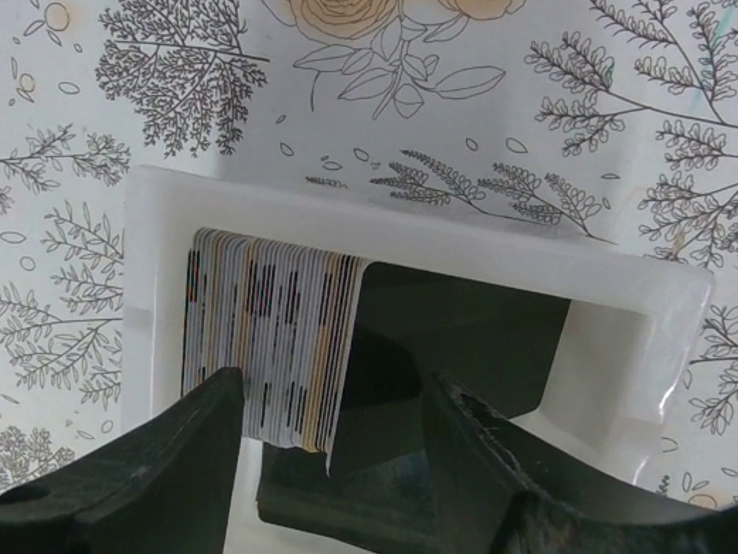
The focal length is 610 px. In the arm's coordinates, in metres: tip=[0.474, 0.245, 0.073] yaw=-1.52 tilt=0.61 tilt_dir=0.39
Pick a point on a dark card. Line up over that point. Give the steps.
Dark card: at (458, 349)
Going straight down, the gripper lands at: (331, 381)
Error right in the picture ≈ 0.029 m
Error up in the picture ≈ 0.004 m
Picture right, in the arm's axes = (cos(yaw), sin(yaw)) = (cos(-1.52), sin(-1.52)) = (0.051, -0.999)
Picture up, in the arm's axes = (-sin(yaw), cos(yaw)) = (0.999, 0.051)
Move = error right × picture right + error up × picture up = 0.029 × (0.051, -0.999) + 0.004 × (0.999, 0.051) = (0.005, -0.029) m
Target = tip + move = (0.474, 0.245) + (0.005, -0.029) = (0.479, 0.216) m
Distance to move = √(0.005² + (-0.029)²) = 0.029 m
Lined up to begin with (within 0.02 m)? 0.029 ≥ 0.02, so no
